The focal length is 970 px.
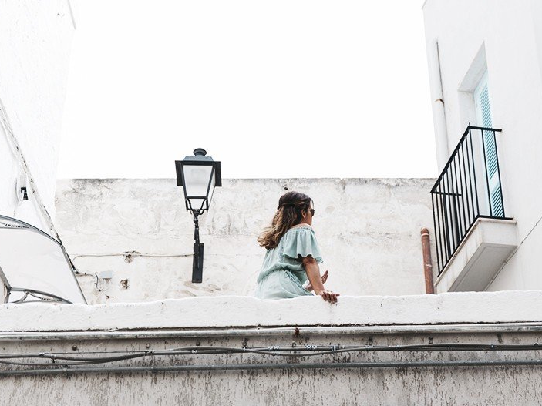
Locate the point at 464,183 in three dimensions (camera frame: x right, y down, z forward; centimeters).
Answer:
(208, -21, 1042)

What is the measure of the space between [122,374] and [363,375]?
1.27 m

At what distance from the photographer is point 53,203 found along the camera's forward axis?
36.6ft

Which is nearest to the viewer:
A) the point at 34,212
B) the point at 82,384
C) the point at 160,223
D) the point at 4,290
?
the point at 82,384

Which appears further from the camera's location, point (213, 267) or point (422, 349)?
point (213, 267)

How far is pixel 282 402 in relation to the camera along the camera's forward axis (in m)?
5.02

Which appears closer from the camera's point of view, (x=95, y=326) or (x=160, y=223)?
(x=95, y=326)

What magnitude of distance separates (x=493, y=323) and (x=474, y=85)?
6.19m

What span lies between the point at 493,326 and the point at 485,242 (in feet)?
11.8

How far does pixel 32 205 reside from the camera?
10.1 metres

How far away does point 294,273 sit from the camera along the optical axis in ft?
20.3

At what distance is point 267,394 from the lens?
16.5ft

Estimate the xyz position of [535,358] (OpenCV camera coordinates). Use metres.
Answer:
(1.41, 0.83, 5.16)

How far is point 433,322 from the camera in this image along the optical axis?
525cm

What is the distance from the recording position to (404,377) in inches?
200

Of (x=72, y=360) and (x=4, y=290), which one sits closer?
(x=72, y=360)

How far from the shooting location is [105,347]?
5.20 meters

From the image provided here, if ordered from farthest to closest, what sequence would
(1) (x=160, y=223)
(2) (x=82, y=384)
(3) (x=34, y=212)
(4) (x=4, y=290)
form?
1. (1) (x=160, y=223)
2. (3) (x=34, y=212)
3. (4) (x=4, y=290)
4. (2) (x=82, y=384)

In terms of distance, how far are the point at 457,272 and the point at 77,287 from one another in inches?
143

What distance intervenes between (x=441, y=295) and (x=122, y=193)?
24.1ft

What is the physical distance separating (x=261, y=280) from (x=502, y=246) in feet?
11.0

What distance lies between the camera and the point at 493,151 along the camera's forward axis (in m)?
9.74

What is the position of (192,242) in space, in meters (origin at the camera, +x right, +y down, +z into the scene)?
(-0.96, 0.48, 11.81)
